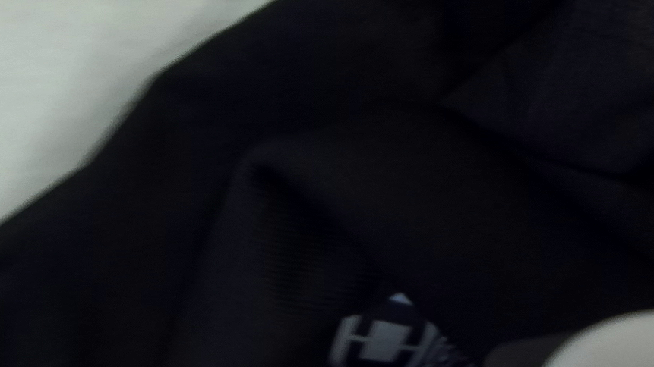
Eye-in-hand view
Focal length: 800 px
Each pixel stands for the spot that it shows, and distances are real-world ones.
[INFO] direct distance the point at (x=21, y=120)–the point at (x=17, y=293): 1.7 in.
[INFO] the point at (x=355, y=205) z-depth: 6.7 in.
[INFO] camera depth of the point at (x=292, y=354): 7.7 in.
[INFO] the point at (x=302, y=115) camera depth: 7.4 in.
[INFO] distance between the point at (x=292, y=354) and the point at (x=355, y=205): 1.8 in.
